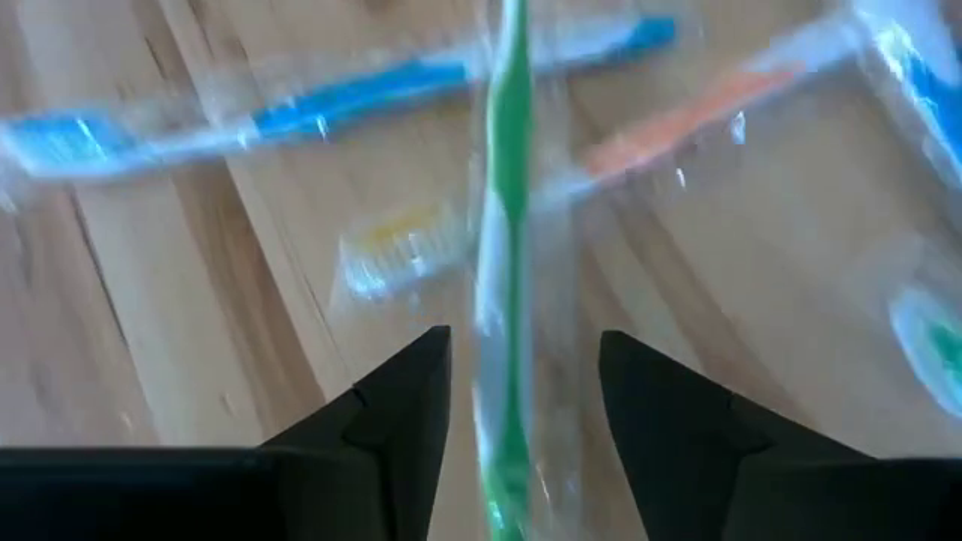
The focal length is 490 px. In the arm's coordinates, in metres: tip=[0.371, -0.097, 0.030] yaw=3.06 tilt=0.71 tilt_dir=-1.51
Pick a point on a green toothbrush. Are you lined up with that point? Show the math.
Green toothbrush: pixel (502, 302)
Going straight down, the gripper lands at: (530, 369)
Offset right in the picture ≈ -0.007 m
Offset up in the picture ≈ 0.017 m
Picture right, in the arm's axes = (cos(yaw), sin(yaw)) = (cos(3.06), sin(3.06)) = (-0.997, 0.082)
Picture up, in the arm's axes = (-sin(yaw), cos(yaw)) = (-0.082, -0.997)
Move = offset right × picture right + offset up × picture up = -0.007 × (-0.997, 0.082) + 0.017 × (-0.082, -0.997) = (0.006, -0.018) m
Target = tip + move = (0.371, -0.097) + (0.006, -0.018) = (0.377, -0.115) m
Distance to move = √(0.006² + (-0.018)²) = 0.019 m
Lined up (within 0.02 m)? 0.019 < 0.02, so yes
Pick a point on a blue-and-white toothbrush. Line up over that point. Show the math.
Blue-and-white toothbrush: pixel (78, 145)
Going straight down, the gripper lands at: (530, 369)
Offset right in the picture ≈ -0.134 m
Offset up in the picture ≈ 0.068 m
Picture right, in the arm's axes = (cos(yaw), sin(yaw)) = (cos(3.06), sin(3.06)) = (-0.997, 0.082)
Picture up, in the arm's axes = (-sin(yaw), cos(yaw)) = (-0.082, -0.997)
Move = offset right × picture right + offset up × picture up = -0.134 × (-0.997, 0.082) + 0.068 × (-0.082, -0.997) = (0.128, -0.079) m
Target = tip + move = (0.371, -0.097) + (0.128, -0.079) = (0.499, -0.176) m
Distance to move = √(0.128² + (-0.079)²) = 0.150 m
Already lined up (within 0.02 m)? 0.150 ≥ 0.02, so no
